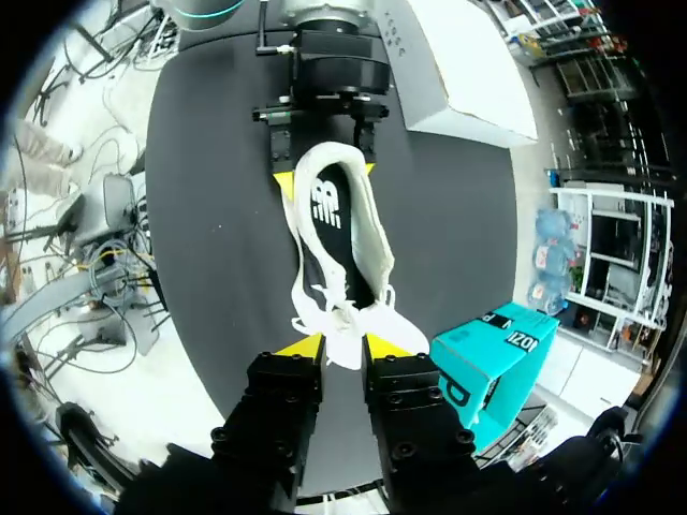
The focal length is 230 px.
### what depth is the spot at pixel x=430, y=101 at
In inches, please.
about 9.5 inches

### What's the range from the camera to the spot at pixel x=368, y=190? In inches, please.
about 8.6 inches

### Distance of the spot at pixel x=281, y=112 from the lens? In inches, please.
about 7.0 inches

### What's the camera's distance to the spot at pixel x=383, y=352? In inches, please.
about 3.8 inches

### What is the distance between the camera and the spot at pixel x=288, y=245? In inches, please.
about 11.3 inches

